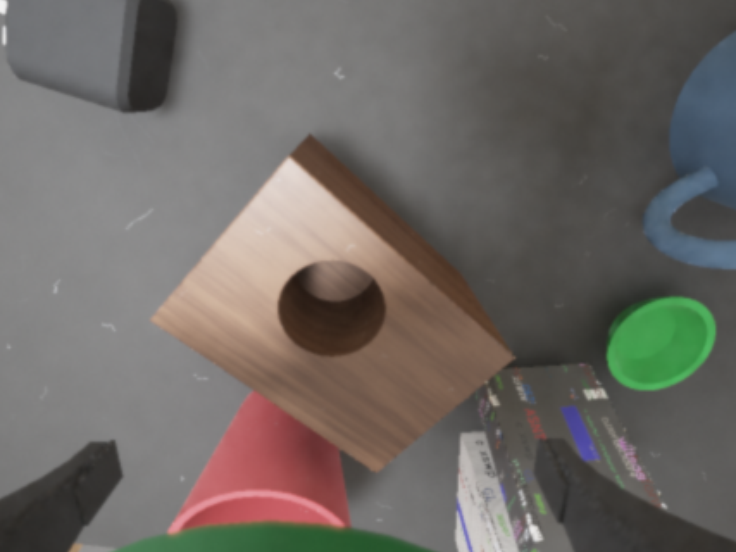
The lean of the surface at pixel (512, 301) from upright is 90°.
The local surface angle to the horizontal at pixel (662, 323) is 0°.
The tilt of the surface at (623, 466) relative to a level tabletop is 71°.
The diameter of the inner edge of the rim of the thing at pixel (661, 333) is 1.9 inches.
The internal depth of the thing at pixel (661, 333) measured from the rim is 0.5 inches.
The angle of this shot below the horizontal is 67°.
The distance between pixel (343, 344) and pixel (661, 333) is 7.7 inches.
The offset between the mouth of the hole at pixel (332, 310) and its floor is 1.8 inches.
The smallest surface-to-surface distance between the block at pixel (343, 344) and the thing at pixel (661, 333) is 3.4 inches.
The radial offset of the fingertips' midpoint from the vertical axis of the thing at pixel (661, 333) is 7.1 inches.
